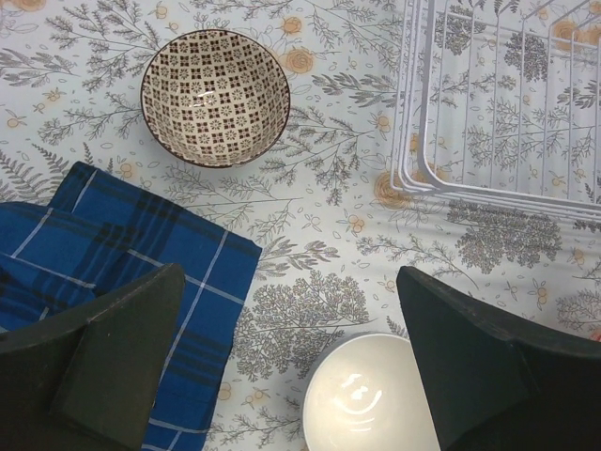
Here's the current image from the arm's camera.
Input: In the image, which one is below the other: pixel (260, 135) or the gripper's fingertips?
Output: the gripper's fingertips
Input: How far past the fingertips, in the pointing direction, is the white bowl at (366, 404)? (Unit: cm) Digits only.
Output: 0.9
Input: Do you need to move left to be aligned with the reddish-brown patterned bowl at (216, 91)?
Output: yes
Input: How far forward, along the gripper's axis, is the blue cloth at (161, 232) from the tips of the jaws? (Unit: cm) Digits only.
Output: 11.4
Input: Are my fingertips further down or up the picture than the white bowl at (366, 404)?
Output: up
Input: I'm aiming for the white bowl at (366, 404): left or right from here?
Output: right
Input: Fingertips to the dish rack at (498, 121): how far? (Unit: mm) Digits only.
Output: 355
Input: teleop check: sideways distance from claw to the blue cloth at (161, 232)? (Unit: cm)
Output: left: 11.0
